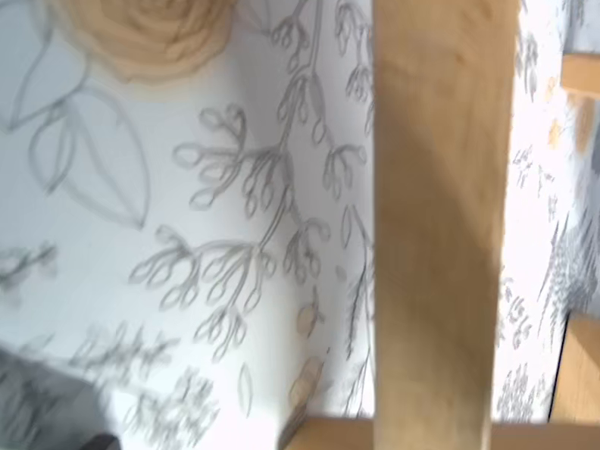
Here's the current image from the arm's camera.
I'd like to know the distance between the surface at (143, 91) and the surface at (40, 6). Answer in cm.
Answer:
2.0
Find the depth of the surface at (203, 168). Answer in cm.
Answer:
10.9
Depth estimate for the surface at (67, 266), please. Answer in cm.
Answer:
9.4
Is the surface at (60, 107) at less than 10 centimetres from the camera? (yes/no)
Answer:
yes
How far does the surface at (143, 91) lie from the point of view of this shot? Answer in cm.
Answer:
9.5
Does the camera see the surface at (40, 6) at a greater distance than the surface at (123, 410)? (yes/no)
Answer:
no
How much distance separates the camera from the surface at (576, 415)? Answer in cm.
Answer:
35.8
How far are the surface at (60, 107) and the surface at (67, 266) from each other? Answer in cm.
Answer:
2.5
